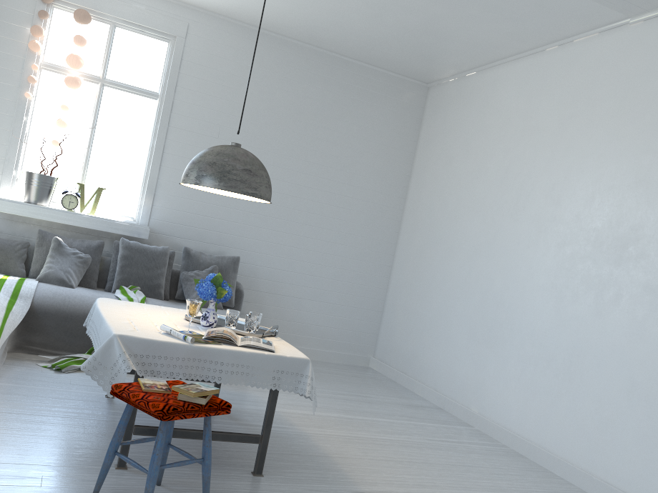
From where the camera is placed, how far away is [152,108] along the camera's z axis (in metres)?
6.98

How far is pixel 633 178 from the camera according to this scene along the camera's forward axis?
15.8ft

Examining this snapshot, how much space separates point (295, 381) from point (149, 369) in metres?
0.83

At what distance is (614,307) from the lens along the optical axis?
4733 millimetres

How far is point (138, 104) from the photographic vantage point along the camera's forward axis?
692cm

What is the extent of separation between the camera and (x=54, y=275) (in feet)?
19.2

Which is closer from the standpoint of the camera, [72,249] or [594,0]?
[594,0]

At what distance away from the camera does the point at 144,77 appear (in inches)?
273

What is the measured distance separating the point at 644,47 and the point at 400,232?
3716mm

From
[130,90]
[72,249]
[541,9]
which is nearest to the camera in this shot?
[541,9]

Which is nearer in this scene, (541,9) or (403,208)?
(541,9)

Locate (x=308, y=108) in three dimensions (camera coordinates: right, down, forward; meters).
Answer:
(-0.24, -1.64, 7.55)

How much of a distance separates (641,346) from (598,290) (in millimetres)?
593

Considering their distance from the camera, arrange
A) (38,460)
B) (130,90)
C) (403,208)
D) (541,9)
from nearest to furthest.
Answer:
1. (38,460)
2. (541,9)
3. (130,90)
4. (403,208)

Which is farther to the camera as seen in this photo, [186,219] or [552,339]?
[186,219]

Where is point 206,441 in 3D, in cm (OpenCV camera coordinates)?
(-58, 93, 300)

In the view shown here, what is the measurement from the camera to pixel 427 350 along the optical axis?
6.97 m

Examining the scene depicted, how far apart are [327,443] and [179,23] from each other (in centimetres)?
481

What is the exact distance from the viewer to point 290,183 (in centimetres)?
754

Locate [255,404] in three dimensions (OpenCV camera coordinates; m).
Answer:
(-0.60, 1.30, 5.18)

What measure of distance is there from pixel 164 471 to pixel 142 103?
15.1 ft

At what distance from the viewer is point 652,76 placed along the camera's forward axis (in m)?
4.83

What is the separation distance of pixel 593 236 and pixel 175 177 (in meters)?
4.35
